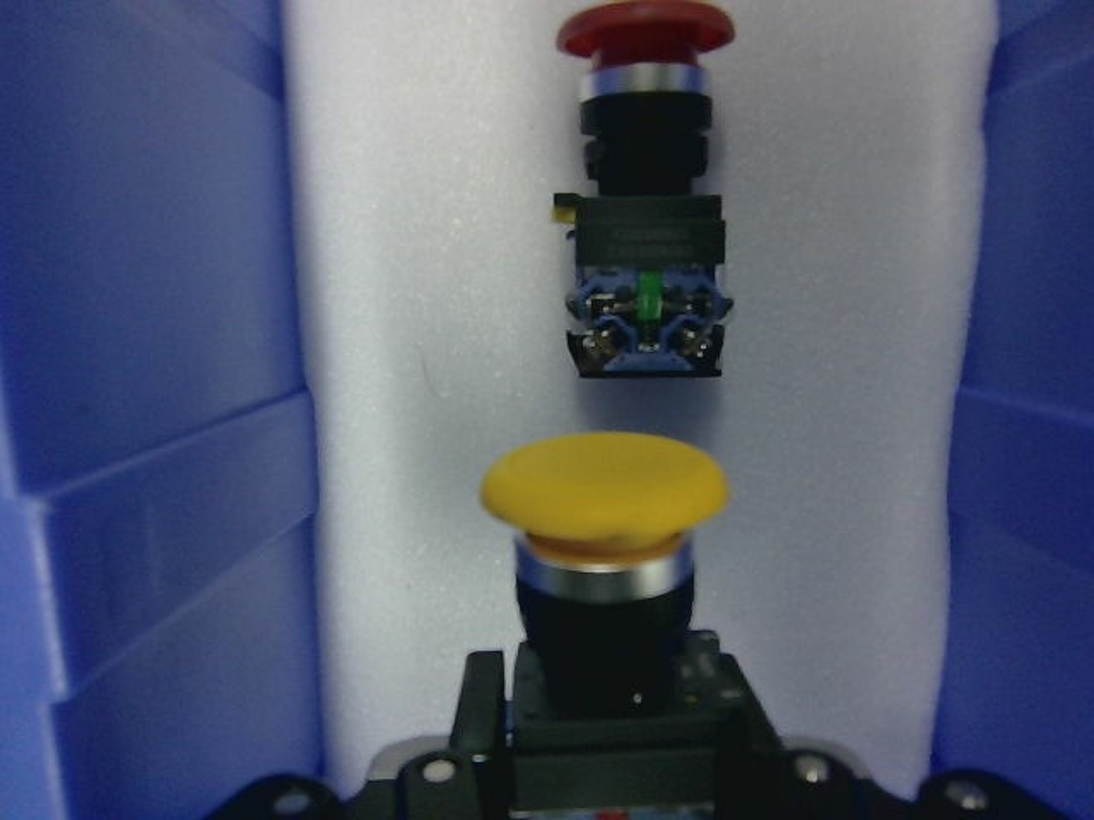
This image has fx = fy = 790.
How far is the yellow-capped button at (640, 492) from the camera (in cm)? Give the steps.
Physical span ≈ 4.5 cm
Edges: (482, 492), (729, 492)
Apparent span = 729 − 482 = 247 px
Distance = focal length × physical span ÷ apparent span = 790 × 4.5 ÷ 247 = 14.4 cm
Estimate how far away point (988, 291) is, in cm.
19.2
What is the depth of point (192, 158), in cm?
15.2
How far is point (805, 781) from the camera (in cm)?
10.9
